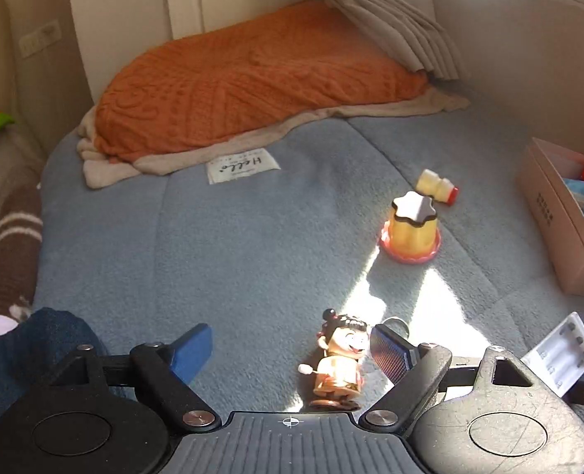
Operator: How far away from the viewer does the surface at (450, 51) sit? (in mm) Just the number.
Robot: 463
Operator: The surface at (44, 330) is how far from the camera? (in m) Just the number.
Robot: 0.135
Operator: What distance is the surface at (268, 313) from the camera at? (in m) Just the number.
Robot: 0.217
